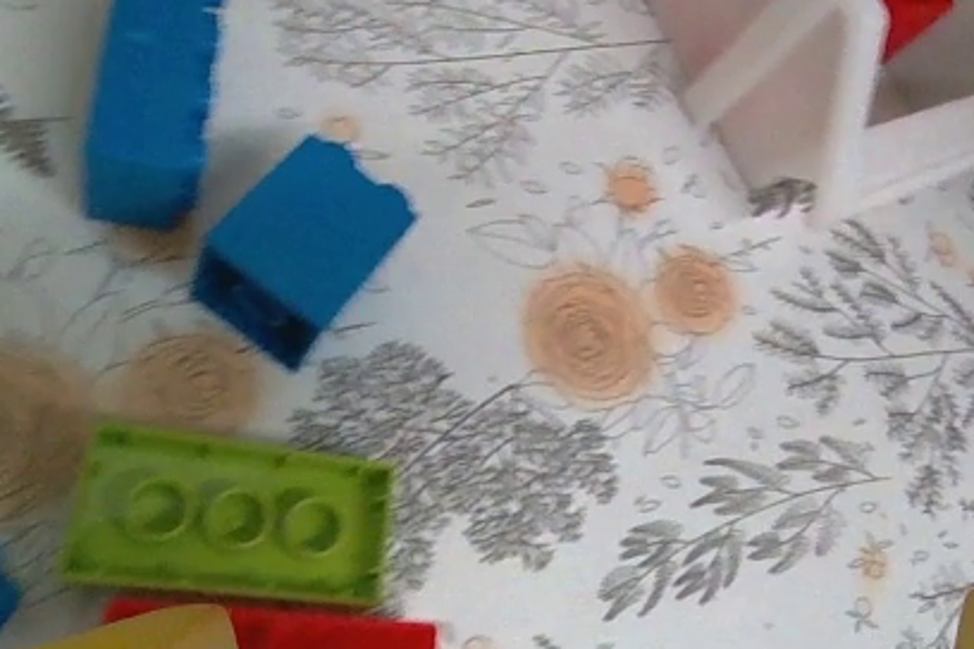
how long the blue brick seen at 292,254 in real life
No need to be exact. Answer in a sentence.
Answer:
A ruler laid along the blue brick seen at 292,254 would read about 5 centimeters.
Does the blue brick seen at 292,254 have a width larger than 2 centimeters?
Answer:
yes
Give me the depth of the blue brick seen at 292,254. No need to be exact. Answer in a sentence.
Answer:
The photo places the blue brick seen at 292,254 at a depth of 20 centimeters.
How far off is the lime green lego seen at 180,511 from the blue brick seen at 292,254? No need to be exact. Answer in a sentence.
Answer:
A straight line from the blue brick seen at 292,254 to the lime green lego seen at 180,511 would be 6 centimeters long.
